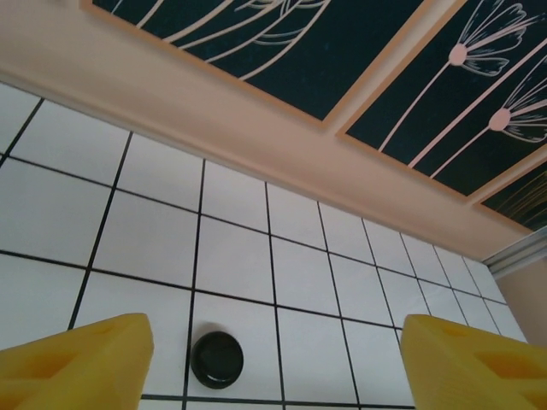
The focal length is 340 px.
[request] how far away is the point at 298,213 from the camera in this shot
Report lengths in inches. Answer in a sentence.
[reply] In camera coordinates, the point at 298,213 has a depth of 20.3 in.
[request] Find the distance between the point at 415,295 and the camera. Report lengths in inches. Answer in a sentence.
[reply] The range from the camera to the point at 415,295 is 21.9 in.
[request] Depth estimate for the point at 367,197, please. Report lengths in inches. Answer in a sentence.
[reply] The point at 367,197 sits 24.3 in from the camera.
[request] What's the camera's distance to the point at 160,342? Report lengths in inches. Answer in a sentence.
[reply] The point at 160,342 is at a depth of 11.8 in.
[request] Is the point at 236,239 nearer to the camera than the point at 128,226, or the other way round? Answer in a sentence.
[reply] Between the point at 128,226 and the point at 236,239, the one that comes first in depth is the point at 128,226.
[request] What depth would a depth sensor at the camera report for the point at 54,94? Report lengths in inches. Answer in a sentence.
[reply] Measured from the camera, the point at 54,94 is 16.0 in away.
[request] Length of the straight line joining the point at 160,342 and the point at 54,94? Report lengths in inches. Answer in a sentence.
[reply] The distance separating the point at 160,342 and the point at 54,94 is roughly 12.8 in.
